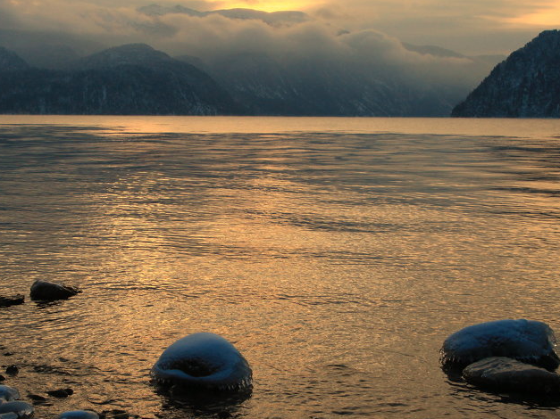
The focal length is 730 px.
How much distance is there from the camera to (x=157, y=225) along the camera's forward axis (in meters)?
30.6

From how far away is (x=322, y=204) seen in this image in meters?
38.2

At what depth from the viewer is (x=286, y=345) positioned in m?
16.3

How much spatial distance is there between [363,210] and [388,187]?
11.5 meters

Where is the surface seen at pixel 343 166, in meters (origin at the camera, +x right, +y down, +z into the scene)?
(5.51, -3.79, 65.06)

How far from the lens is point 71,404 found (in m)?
12.6

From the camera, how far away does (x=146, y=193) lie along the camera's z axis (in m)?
42.1

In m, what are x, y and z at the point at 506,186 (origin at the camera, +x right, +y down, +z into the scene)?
(14.85, -1.47, 49.46)

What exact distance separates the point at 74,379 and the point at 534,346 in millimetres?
9365

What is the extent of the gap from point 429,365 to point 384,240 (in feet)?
42.5

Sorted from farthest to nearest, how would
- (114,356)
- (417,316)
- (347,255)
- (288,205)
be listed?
(288,205)
(347,255)
(417,316)
(114,356)

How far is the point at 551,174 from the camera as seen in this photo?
60.8 meters

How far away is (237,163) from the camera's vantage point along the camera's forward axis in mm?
67455

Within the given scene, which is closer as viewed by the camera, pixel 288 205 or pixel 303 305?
pixel 303 305

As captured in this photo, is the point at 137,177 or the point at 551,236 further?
the point at 137,177

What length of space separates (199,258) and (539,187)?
1255 inches

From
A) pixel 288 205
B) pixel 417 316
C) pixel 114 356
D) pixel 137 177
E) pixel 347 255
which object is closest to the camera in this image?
pixel 114 356

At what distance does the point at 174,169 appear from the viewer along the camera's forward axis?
5914 centimetres

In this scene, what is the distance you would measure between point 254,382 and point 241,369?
0.41 metres

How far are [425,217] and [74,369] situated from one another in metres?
22.5

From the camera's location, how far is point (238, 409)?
1290 centimetres

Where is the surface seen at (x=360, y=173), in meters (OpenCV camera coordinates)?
(6.19, -2.80, 57.62)

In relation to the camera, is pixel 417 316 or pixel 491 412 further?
pixel 417 316
